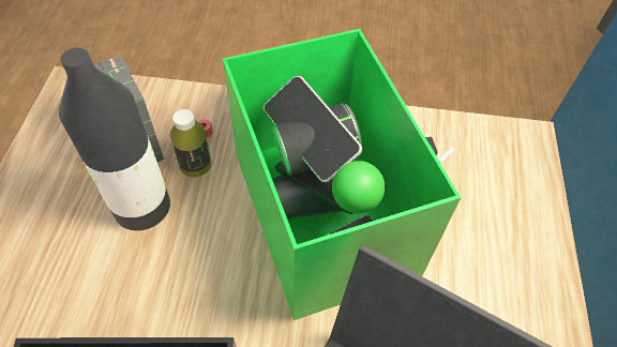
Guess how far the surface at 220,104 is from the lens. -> Estimated at 964 millimeters.
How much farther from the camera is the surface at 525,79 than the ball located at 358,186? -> The surface at 525,79 is 1518 millimeters farther back.
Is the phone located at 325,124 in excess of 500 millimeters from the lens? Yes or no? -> Yes
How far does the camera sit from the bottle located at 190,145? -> 804 millimeters, roughly.
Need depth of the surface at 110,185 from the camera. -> Around 712 millimeters.
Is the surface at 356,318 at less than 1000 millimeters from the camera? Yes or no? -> Yes
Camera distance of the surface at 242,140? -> Roughly 751 millimeters from the viewpoint.
